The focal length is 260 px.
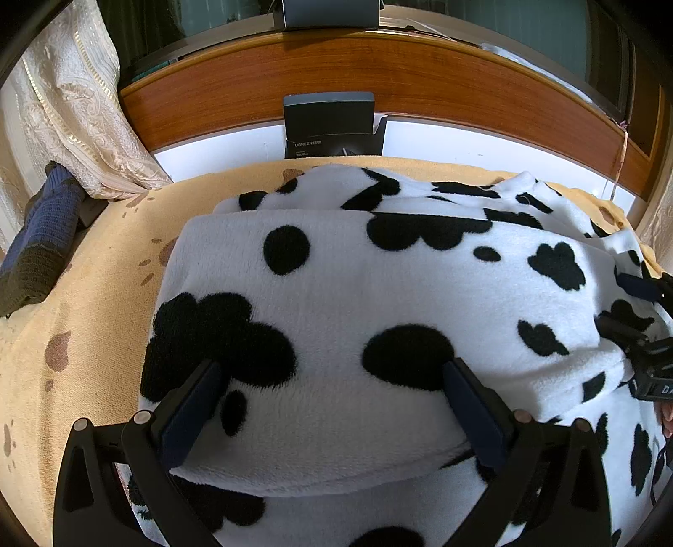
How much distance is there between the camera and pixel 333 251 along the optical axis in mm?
132

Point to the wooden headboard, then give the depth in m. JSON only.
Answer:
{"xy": [378, 71], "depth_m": 0.207}

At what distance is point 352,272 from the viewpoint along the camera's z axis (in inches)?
4.92

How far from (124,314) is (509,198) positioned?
0.362 metres

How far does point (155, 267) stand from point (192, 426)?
0.526 ft

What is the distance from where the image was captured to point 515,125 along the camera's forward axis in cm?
23.2

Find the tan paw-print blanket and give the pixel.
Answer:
(84, 336)

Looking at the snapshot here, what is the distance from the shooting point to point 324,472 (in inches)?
2.87

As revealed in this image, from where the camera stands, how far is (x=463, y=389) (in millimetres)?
80

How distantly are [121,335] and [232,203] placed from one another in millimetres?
130

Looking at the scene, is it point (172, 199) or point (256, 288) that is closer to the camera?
point (256, 288)

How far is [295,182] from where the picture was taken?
0.604 feet

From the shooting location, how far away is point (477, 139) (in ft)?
0.858

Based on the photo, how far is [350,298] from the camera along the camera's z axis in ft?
0.383

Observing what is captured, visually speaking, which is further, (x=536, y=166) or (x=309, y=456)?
(x=536, y=166)

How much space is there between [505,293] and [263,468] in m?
0.139

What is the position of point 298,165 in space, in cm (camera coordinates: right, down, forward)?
(-3.5, -13.4, 26.2)

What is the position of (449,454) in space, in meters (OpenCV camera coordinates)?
(0.045, 0.063, 0.075)

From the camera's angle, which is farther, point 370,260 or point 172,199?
point 172,199
